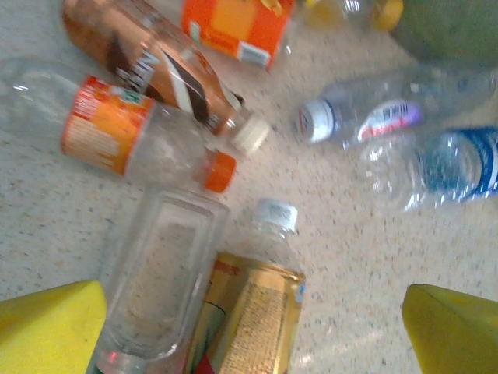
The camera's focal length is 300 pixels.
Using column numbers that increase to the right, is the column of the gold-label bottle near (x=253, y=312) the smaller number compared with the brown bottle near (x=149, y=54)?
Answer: no
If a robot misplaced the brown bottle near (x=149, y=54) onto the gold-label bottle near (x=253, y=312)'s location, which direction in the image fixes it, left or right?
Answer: left
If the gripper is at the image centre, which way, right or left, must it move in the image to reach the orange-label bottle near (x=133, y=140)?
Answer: left
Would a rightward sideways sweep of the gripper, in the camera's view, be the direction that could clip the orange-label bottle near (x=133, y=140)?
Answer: no
